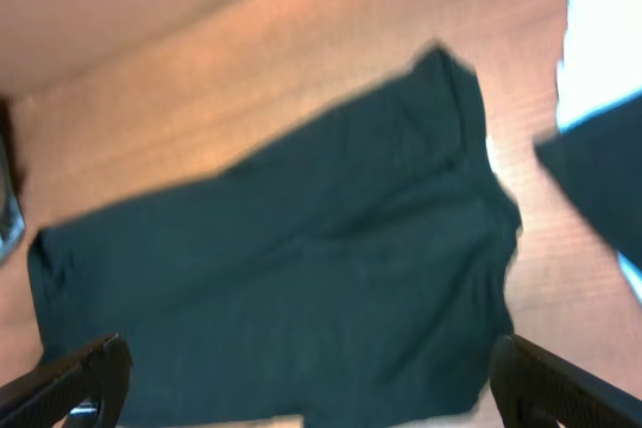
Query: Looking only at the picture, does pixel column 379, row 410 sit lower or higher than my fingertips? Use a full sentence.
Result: In the picture, pixel column 379, row 410 appears lower than the fingertips.
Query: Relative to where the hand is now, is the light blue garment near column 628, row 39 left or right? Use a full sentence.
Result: Aligning the TCP with the light blue garment near column 628, row 39 requires a shift to the right.
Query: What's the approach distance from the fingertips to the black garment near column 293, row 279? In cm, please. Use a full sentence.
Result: In the gripper's forward direction, the gap from the tips to the black garment near column 293, row 279 measures 29.4 cm.
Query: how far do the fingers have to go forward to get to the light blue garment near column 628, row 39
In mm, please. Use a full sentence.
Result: Counting only the direction the gripper points, the light blue garment near column 628, row 39 is ahead of the jaw tips by 314 mm.
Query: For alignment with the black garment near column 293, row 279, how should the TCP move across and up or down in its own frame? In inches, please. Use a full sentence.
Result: To center the black garment near column 293, row 279 on the tool axis, the gripper moves 0.8 in to the left and 7.1 in down.
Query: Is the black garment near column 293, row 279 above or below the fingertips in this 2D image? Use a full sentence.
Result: In the 2D image, the black garment near column 293, row 279 is above the fingertips.
